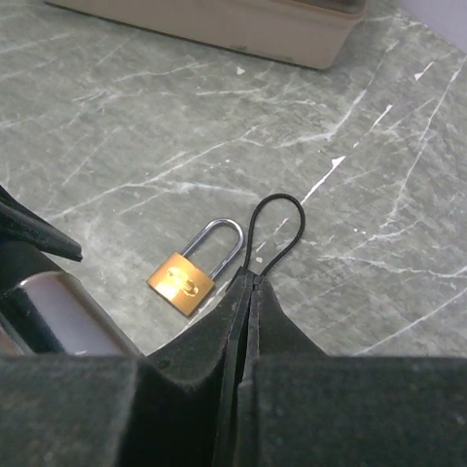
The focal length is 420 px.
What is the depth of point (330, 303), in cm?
46.9
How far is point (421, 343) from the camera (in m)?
0.47
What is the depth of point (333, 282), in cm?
47.8
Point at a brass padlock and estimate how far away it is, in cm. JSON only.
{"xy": [179, 281], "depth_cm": 44.0}
